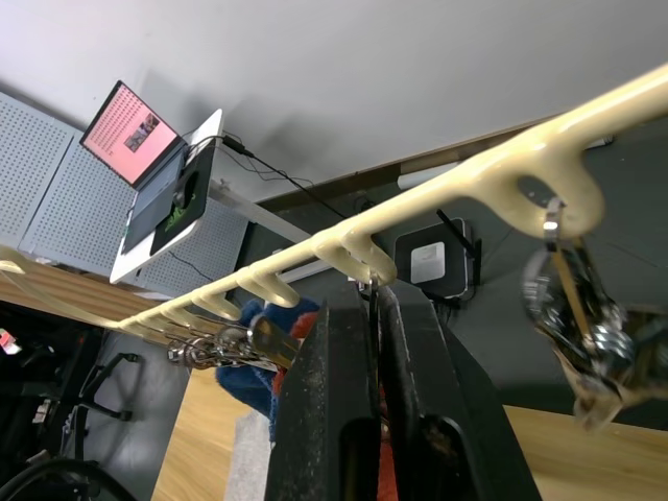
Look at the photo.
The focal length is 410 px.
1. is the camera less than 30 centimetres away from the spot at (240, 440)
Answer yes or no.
No
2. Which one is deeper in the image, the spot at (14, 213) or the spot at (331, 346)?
The spot at (14, 213)
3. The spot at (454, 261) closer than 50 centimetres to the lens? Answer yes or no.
No
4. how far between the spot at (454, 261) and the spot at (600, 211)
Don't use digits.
One hundred five centimetres
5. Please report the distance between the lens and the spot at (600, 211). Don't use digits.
Seven centimetres
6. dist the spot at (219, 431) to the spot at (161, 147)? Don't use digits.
Ninety-seven centimetres
